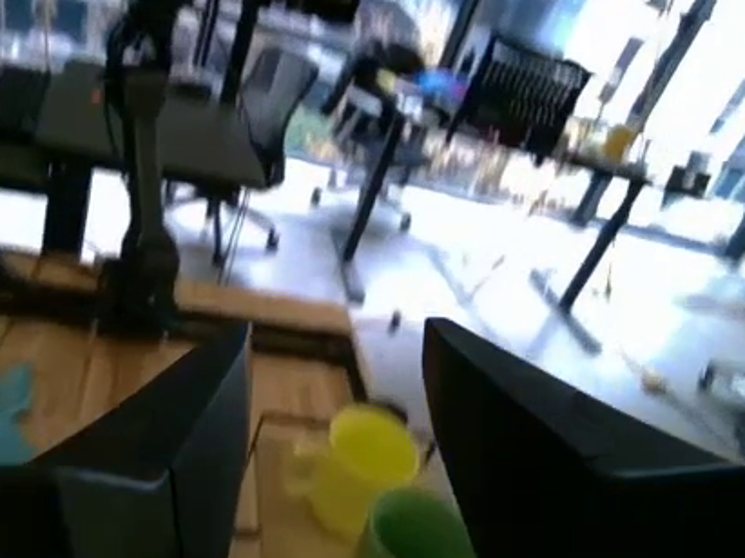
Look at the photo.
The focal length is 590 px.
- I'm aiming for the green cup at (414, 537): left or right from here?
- I'm going with right.
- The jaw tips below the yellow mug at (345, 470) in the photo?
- No.
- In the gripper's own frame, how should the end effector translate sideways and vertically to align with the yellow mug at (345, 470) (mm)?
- Move 37 mm right and 314 mm down.
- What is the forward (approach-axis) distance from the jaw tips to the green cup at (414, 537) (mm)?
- Still 264 mm.
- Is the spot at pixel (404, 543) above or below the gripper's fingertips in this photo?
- The spot at pixel (404, 543) appears below the gripper's fingertips in the photo.
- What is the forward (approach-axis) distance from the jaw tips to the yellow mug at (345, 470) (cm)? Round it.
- 32 cm along the approach axis.
